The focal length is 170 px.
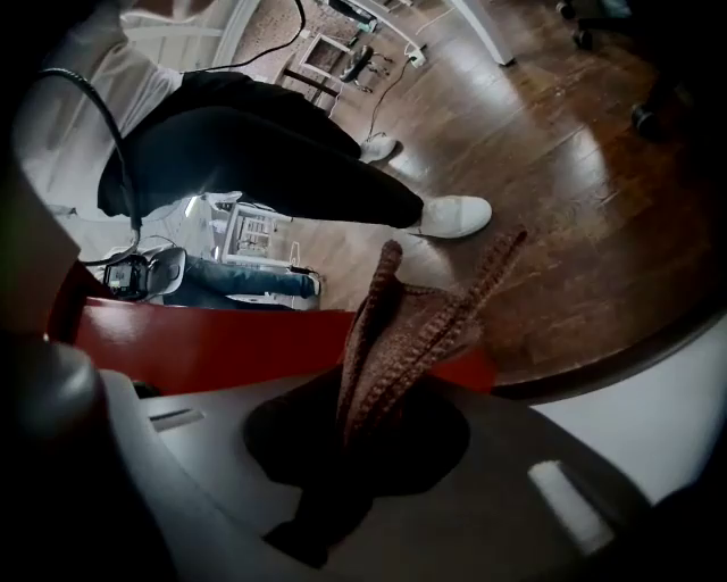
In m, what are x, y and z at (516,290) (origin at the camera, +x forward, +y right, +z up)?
(0.296, 0.324, -0.005)

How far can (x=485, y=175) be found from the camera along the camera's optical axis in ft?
1.049

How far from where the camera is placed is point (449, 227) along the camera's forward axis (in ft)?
1.266

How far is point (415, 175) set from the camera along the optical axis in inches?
19.12

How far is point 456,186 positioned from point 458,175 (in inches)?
1.37

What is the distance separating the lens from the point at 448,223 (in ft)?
1.267

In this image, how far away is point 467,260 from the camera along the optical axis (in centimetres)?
37.3

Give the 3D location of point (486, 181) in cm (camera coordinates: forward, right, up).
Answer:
(32.0, 29.3, 25.5)

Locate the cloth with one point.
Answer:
[415, 324]

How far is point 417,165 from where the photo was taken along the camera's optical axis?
0.478m

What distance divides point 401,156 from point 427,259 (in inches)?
15.94

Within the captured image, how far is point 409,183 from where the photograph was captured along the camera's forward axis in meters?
0.501

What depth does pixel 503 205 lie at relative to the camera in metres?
0.297

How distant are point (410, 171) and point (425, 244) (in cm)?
27.1
